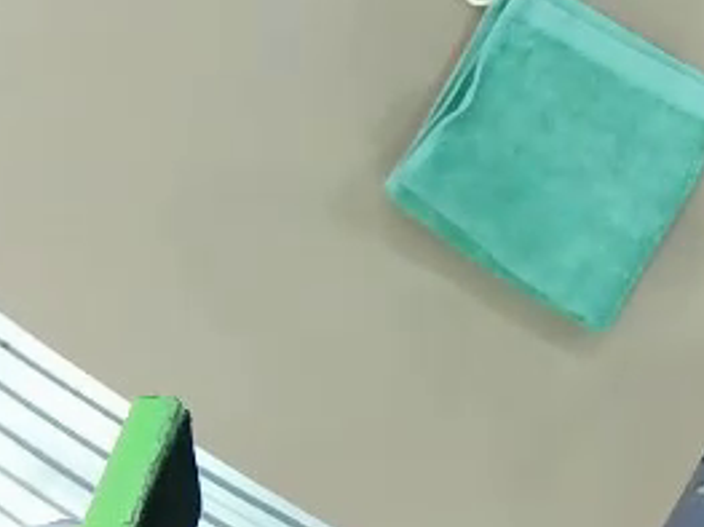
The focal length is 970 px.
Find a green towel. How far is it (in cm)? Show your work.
Position in the image: (558, 156)
Opposite edges: (490, 269), (628, 33)
Size in pixels = √((628 - 490)² + (269 - 33)²) = 273 px
Real size ≈ 18.0 cm
Distance from the camera = focal length · real size / size in pixels = 970 · 18.0 / 273 = 64.0 cm
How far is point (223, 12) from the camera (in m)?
0.628
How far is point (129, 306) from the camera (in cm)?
58.5
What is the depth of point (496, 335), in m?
0.613
